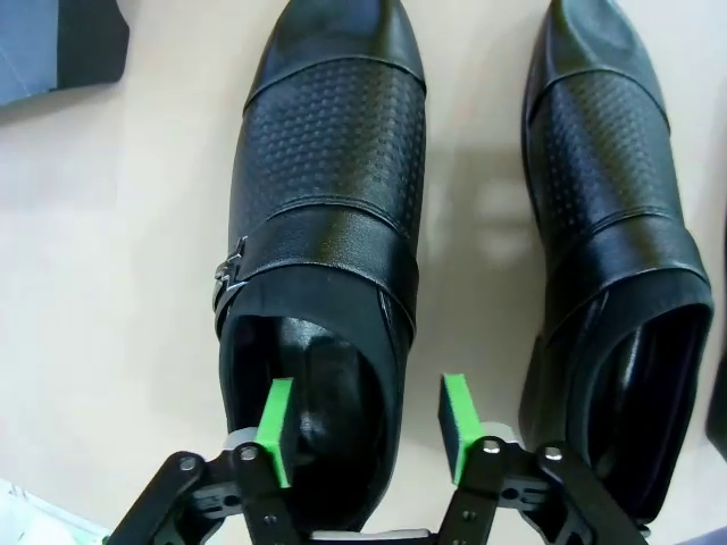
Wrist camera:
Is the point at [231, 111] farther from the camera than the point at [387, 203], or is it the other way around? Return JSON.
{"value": "point at [231, 111]"}
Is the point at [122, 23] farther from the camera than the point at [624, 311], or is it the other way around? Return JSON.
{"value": "point at [122, 23]"}
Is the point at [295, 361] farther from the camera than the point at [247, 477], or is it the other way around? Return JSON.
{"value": "point at [295, 361]"}
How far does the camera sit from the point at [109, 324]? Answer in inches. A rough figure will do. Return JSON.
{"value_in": 9}
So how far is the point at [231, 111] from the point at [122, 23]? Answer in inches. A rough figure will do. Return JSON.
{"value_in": 4}
